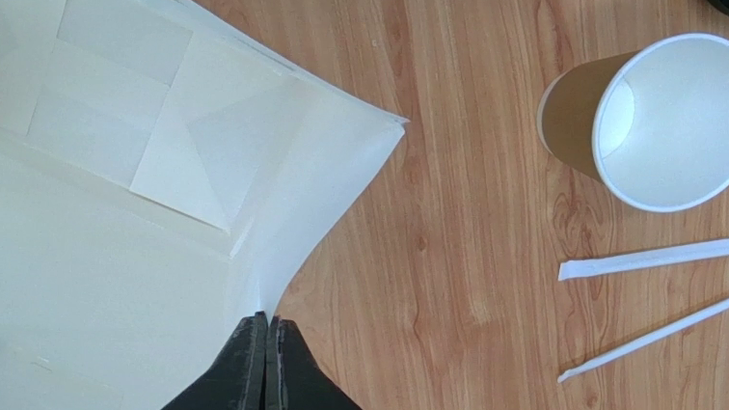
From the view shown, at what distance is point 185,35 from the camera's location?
0.353m

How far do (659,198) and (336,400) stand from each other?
314mm

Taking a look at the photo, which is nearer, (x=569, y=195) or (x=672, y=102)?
(x=672, y=102)

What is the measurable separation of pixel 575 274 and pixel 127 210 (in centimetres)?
30.3

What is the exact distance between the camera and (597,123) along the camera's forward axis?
1.103 feet

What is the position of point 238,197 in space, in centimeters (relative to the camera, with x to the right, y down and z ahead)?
(-7.6, -0.5, 36.7)

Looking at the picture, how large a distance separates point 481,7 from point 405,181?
0.115 metres

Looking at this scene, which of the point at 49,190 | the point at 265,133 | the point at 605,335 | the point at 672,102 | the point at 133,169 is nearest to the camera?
the point at 49,190

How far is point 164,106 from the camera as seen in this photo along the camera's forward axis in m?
0.354

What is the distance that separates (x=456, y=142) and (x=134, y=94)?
0.669 ft

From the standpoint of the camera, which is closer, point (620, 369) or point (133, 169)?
point (133, 169)

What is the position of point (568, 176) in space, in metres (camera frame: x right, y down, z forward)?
(0.132, -0.018, 0.439)

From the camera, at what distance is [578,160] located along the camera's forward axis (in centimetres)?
37.8

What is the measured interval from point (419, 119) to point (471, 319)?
0.144 metres

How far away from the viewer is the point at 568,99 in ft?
1.249

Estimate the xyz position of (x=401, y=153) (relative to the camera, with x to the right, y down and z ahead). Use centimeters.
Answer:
(2.2, -3.2, 41.3)

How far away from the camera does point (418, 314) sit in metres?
0.437

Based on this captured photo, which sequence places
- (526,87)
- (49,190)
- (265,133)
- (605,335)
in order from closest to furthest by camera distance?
(49,190), (265,133), (526,87), (605,335)

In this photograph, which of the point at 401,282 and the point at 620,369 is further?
the point at 620,369

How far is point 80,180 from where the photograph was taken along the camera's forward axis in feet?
1.087

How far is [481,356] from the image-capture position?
454 millimetres

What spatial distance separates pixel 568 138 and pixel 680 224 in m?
0.142

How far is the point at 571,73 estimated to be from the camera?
400 mm
